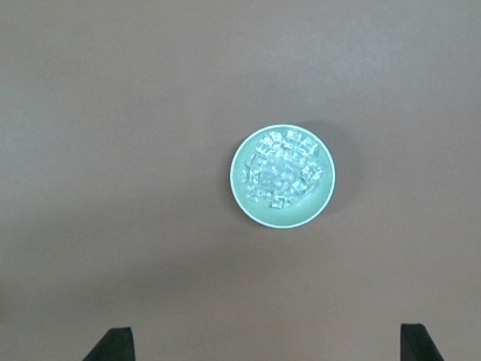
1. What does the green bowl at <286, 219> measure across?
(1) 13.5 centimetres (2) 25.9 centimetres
1
